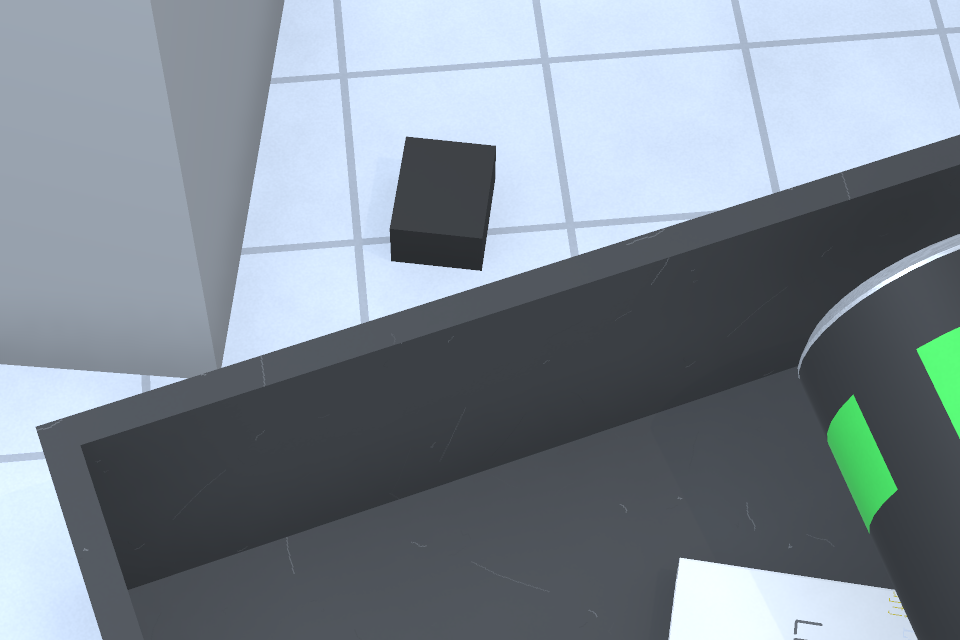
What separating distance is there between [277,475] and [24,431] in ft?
0.271

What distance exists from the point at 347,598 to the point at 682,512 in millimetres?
85

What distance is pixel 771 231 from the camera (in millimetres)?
497

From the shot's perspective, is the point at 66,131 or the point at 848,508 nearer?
the point at 66,131

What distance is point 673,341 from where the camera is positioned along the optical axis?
522 mm

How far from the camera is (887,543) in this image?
0.471 m

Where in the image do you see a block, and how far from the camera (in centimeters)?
[443,203], 57.0 centimeters

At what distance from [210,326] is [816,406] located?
0.152 meters

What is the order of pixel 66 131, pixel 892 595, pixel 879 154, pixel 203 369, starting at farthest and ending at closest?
pixel 879 154 > pixel 203 369 > pixel 892 595 > pixel 66 131

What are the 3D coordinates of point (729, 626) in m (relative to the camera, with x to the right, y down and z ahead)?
(0.059, 0.072, 0.508)

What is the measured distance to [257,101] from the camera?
58.9 cm

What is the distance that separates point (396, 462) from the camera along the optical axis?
0.520 meters

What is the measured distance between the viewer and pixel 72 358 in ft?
1.819

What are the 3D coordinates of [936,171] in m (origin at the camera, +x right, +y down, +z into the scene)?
(0.106, -0.034, 0.503)

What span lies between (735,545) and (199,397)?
14.3cm

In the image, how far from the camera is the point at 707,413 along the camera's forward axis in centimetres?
55.0

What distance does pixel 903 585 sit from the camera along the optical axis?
46.9 cm
